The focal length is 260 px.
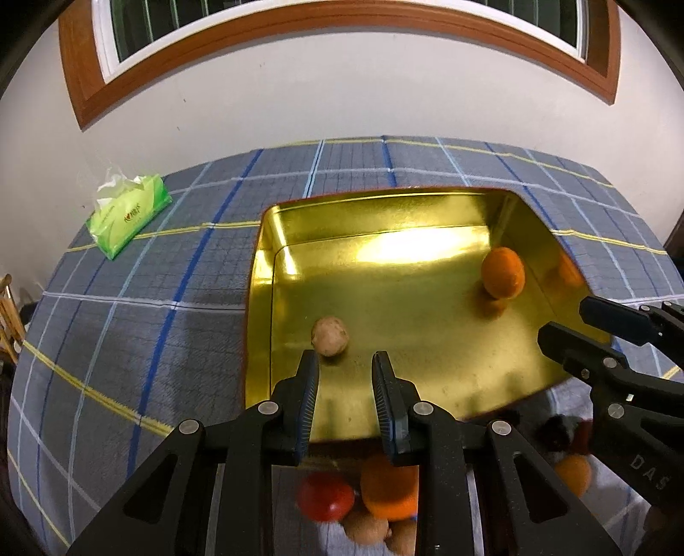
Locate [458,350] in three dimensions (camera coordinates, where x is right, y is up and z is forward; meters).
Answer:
(0.080, -0.043, 0.169)

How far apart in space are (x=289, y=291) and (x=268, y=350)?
0.056 m

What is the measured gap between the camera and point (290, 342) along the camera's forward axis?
18.1 cm

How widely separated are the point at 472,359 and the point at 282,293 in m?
0.153

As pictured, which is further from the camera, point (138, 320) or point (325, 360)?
point (138, 320)

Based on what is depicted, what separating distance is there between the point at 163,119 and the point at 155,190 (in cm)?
32.3

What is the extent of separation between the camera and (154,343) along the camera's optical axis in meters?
0.184

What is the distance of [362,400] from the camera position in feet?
0.504

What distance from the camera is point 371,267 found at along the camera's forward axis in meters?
0.218

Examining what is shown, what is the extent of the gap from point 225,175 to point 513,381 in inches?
17.40

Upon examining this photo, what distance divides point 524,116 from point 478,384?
0.670 metres

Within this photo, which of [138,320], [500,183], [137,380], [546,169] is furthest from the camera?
[546,169]

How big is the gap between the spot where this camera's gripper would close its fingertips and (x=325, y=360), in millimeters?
44

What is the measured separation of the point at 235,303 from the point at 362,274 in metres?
0.108

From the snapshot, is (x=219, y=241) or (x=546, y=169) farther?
(x=546, y=169)

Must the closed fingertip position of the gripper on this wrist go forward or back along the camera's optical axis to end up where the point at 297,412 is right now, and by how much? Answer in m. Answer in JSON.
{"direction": "back", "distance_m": 0.054}

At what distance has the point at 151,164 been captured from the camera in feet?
1.625

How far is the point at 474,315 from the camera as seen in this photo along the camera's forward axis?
185mm

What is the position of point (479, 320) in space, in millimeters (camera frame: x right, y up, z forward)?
(103, -24, 181)

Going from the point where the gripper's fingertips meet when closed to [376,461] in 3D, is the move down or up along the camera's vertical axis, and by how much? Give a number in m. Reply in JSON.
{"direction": "down", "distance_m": 0.046}

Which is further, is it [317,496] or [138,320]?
[138,320]

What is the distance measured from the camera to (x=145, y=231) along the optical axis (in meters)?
0.292

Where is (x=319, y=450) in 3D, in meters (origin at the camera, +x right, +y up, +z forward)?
(-0.015, -0.096, 0.136)

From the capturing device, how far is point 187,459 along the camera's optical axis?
0.050 metres

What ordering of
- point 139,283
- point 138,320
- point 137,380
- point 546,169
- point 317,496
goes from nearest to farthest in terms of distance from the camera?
point 317,496 < point 137,380 < point 138,320 < point 139,283 < point 546,169

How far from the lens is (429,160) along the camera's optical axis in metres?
0.342

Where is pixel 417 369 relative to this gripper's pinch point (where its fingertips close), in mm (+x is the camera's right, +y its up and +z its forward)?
(49, -18, 32)
